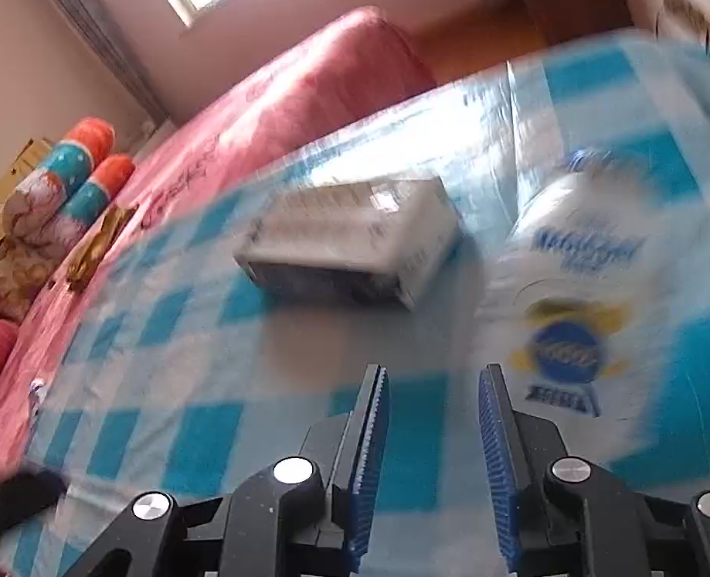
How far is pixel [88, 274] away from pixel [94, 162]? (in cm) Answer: about 119.1 centimetres
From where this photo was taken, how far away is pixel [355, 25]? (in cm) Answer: about 139.2 centimetres
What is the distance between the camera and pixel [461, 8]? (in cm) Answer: about 221.1 centimetres
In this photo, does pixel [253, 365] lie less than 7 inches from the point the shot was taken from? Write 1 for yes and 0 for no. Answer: 0
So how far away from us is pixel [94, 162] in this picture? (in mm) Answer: about 2065 millimetres
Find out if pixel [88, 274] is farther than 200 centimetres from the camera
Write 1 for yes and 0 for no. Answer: 0
